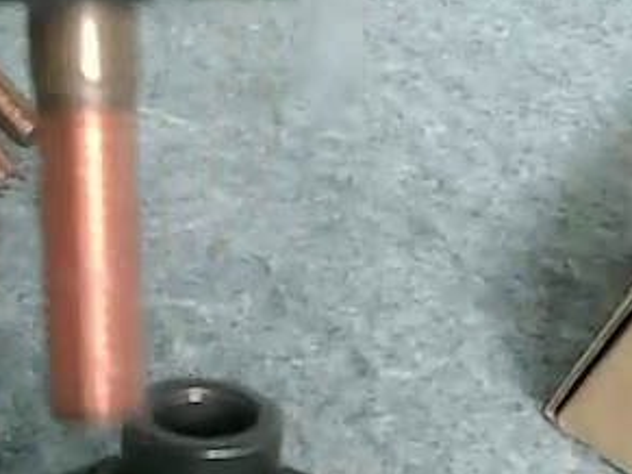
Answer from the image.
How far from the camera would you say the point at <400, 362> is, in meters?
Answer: The point at <400, 362> sits about 0.235m away.
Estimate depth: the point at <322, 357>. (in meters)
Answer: 0.230m.
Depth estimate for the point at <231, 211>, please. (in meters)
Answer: I'd estimate 0.256m.
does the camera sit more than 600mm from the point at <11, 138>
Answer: no
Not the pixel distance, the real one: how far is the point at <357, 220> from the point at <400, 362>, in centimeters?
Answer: Looks like 4.7cm.
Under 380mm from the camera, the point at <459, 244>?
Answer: yes
